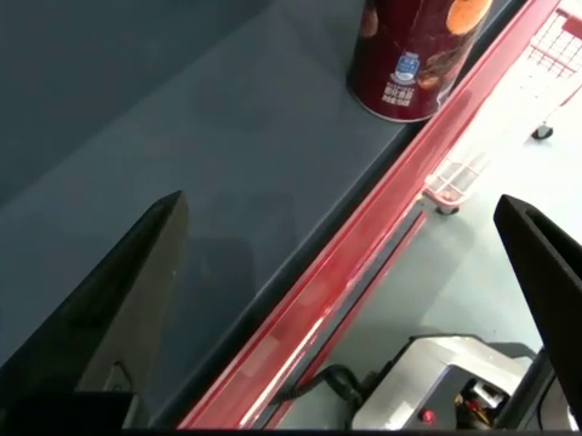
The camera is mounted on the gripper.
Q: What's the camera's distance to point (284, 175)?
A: Somewhere near 0.23 m.
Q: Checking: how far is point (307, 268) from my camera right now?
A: 0.21 m or so.
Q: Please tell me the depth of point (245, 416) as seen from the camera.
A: Approximately 0.20 m.
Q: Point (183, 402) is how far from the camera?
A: I'd say 0.18 m.
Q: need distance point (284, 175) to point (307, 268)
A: I get 0.06 m.
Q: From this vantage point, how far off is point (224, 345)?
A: About 0.19 m.
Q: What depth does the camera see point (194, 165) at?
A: I'd say 0.24 m.
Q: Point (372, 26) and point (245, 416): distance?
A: ~0.21 m
